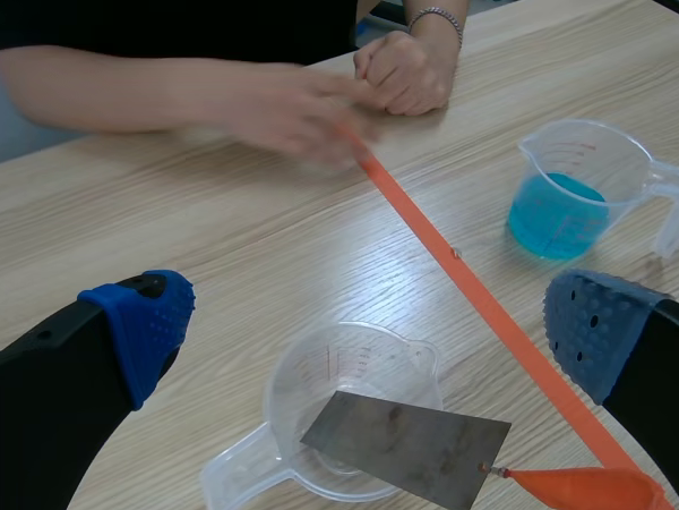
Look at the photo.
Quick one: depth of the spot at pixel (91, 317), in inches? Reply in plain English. Depth: 3.1 in.
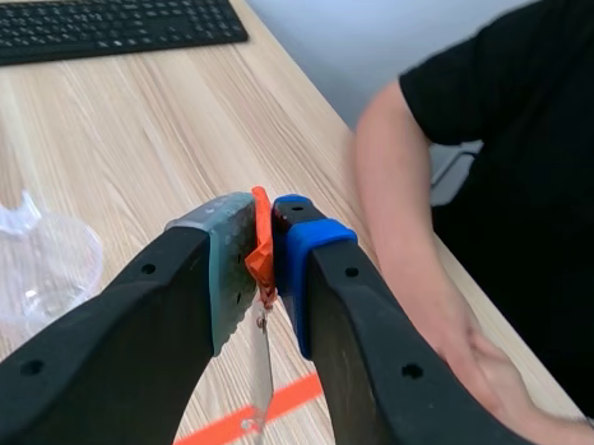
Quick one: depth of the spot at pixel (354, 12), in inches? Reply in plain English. Depth: 31.9 in.
